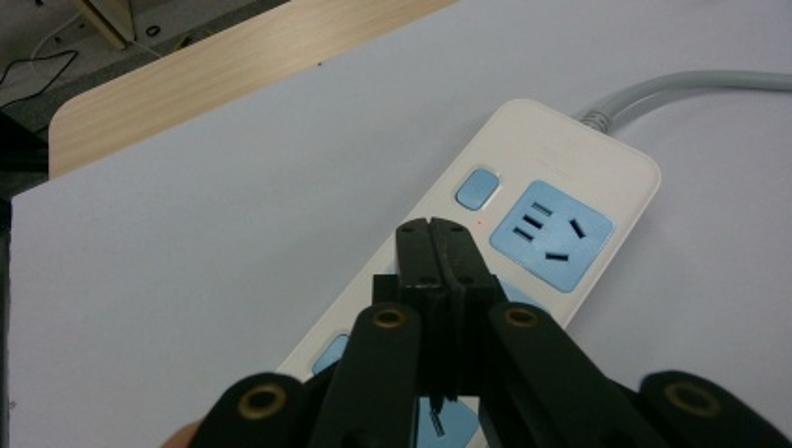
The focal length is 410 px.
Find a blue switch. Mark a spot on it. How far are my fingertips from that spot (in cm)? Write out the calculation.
Where the fingertips would meet: at (430, 251), depth ~ 11.4 cm
Blue switch: at (475, 189), depth ~ 16.1 cm
Forward = object depth - fingertip depth = 16.1 - 11.4 = 4.7 cm
Right of the fingertips ~ 2.2 cm
Down from the fingertips ~ -2.1 cm
Distance = sqrt(forward**2 + right**2 + down**2) = sqrt(4.7**2 + 2.2**2 + (-2.1)**2) = 5.6 cm
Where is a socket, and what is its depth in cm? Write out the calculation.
Position in the image: (555, 230)
Edge pixels: (511, 207), (592, 261)
Span in the image = sqrt((592 - 511)**2 + (261 - 207)**2) = 97 px
True span ~ 3.4 cm
Depth = focal length * true span / span in the image = 410 * 3.4 / 97 = 14.4 cm
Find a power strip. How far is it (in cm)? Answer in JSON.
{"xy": [550, 176], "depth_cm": 15.8}
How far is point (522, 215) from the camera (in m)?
0.153
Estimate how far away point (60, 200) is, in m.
0.232
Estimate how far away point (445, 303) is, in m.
0.080
